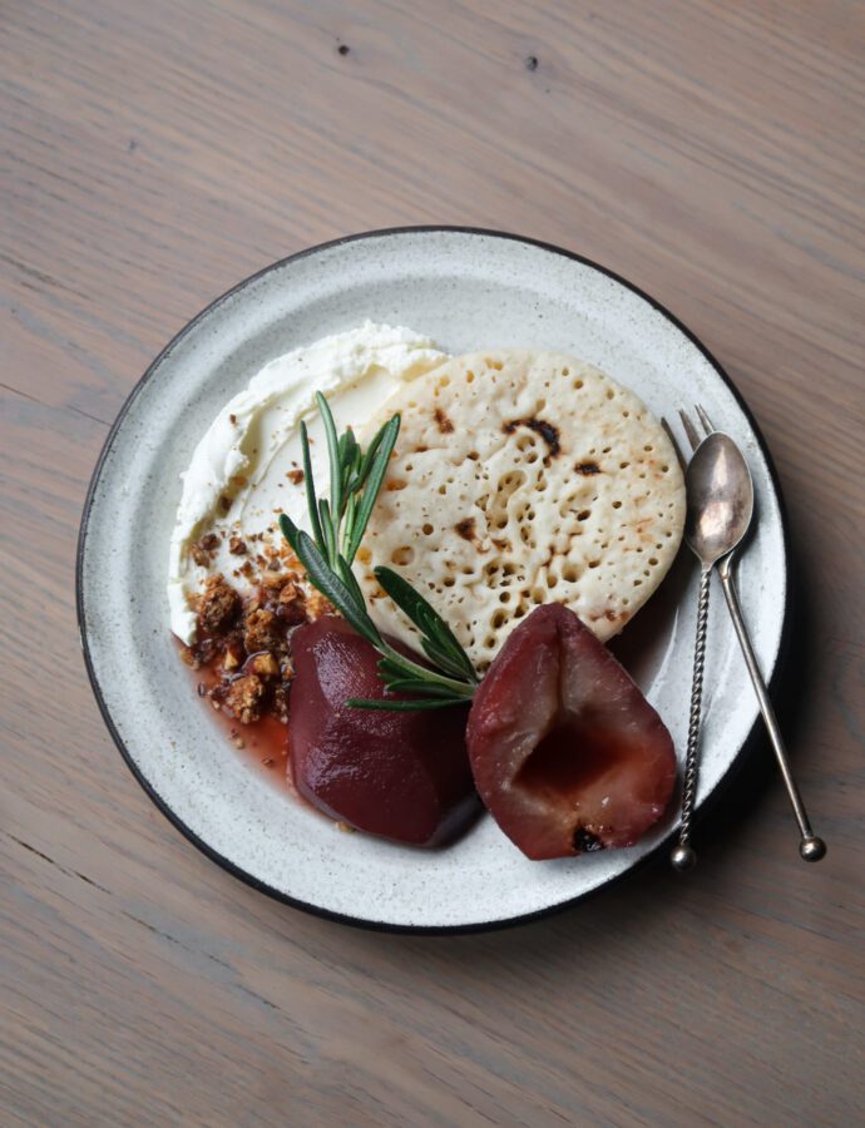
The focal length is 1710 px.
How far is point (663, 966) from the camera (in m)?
0.549
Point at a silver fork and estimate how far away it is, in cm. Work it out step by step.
Location: (720, 547)
Edges: (697, 404), (806, 859)
Size in pixels = sqrt((806 - 697)^2 + (859 - 404)^2) = 468 px
Real size: about 14.7 cm
Distance from the camera = focal length * real size / size in pixels = 1710 * 14.7 / 468 = 53.7 cm
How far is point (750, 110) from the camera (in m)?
0.590
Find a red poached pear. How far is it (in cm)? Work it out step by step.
Location: (567, 741)
Edges: (527, 618), (602, 846)
Size in pixels = sqrt((602 - 527)^2 + (846 - 618)^2) = 240 px
Real size: about 7.2 cm
Distance from the camera = focal length * real size / size in pixels = 1710 * 7.2 / 240 = 51.3 cm
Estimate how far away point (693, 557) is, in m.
0.547
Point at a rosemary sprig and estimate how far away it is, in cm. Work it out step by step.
Location: (345, 588)
Edges: (317, 395), (430, 708)
Size in pixels = sqrt((430 - 317)^2 + (708 - 395)^2) = 333 px
Real size: about 10.2 cm
Distance from the camera = focal length * real size / size in pixels = 1710 * 10.2 / 333 = 52.4 cm
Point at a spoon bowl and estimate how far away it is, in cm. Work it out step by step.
Location: (717, 499)
Edges: (710, 565), (721, 433)
Size in pixels = sqrt((721 - 710)^2 + (565 - 433)^2) = 132 px
Real size: about 4.2 cm
Distance from the camera = focal length * real size / size in pixels = 1710 * 4.2 / 132 = 54.4 cm
